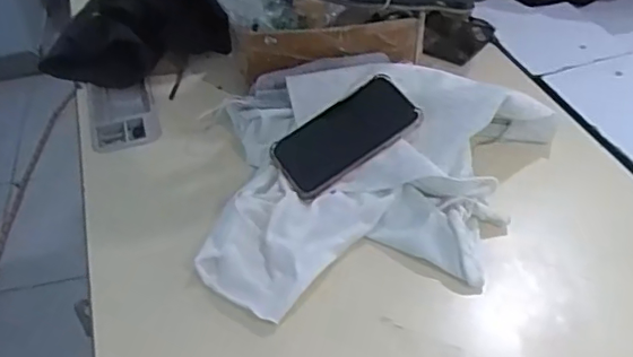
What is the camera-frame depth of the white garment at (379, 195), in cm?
60.6
